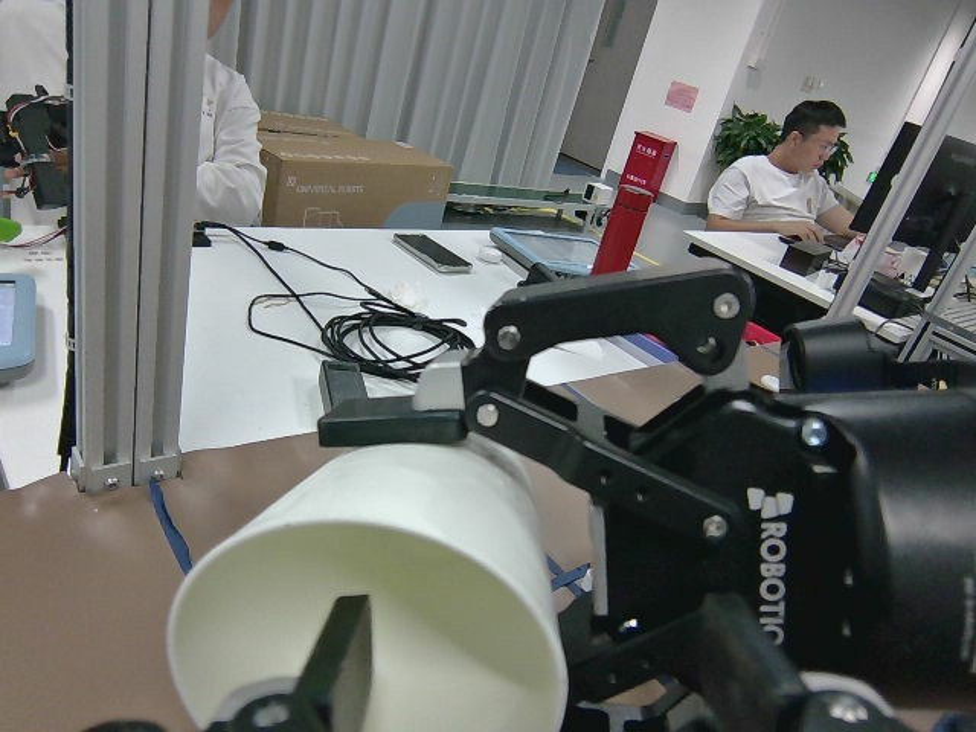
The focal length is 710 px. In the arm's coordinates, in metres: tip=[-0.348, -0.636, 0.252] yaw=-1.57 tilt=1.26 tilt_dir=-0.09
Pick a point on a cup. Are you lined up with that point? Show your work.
Cup: pixel (383, 597)
Going straight down, the gripper lands: below the picture
Gap right in the picture ≈ -0.037 m
Gap up in the picture ≈ -0.010 m (as if seen from straight overhead; perspective puts the point's pixel above the landing spot)
Picture right, in the arm's axes = (cos(yaw), sin(yaw)) = (cos(-1.57), sin(-1.57)) = (0.001, -1.000)
Picture up, in the arm's axes = (-sin(yaw), cos(yaw)) = (1.000, 0.001)
Move = gap right * picture right + gap up * picture up = -0.037 * (0.001, -1.000) + (-0.010) * (1.000, 0.001) = (-0.010, 0.037) m
New position = tip + move = (-0.348, -0.636) + (-0.010, 0.037) = (-0.358, -0.599) m
Distance to move = sqrt((-0.010)^2 + 0.037^2) = 0.038 m
Lined up (within 0.02 m)? 0.038 >= 0.02, so no
